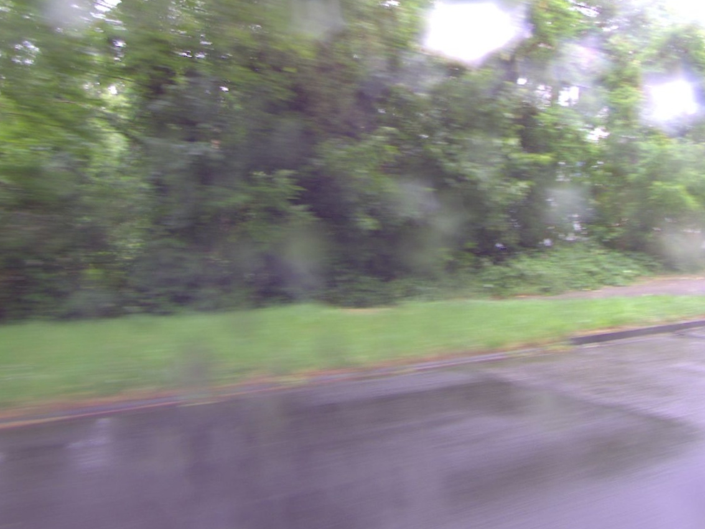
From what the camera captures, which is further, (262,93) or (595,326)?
(262,93)

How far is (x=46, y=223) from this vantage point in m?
12.5

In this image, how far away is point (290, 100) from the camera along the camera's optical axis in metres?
16.3

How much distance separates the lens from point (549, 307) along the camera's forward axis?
9512 millimetres

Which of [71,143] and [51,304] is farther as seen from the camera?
[71,143]

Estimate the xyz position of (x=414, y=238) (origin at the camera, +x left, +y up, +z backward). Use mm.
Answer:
(-1530, 638, -15612)

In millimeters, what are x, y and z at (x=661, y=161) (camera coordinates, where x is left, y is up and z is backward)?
(-8760, 2848, -18280)

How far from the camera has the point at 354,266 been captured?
611 inches

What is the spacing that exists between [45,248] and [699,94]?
18.6 m

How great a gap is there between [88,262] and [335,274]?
5.50 metres

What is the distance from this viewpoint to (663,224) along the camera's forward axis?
67.9ft

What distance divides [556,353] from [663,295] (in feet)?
13.2

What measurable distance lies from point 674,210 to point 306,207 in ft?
41.0

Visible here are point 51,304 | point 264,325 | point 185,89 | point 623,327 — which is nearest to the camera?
point 264,325

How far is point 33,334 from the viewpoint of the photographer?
643 centimetres

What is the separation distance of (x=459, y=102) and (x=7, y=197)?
447 inches

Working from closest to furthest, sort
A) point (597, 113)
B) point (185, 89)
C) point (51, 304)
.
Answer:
1. point (51, 304)
2. point (185, 89)
3. point (597, 113)

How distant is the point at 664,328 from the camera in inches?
389

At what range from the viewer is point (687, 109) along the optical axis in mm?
19863

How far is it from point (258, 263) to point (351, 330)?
8101mm

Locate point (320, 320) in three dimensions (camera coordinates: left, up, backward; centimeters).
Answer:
(42, -69, -792)

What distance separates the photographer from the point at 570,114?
17.3m

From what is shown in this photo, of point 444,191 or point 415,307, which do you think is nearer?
point 415,307
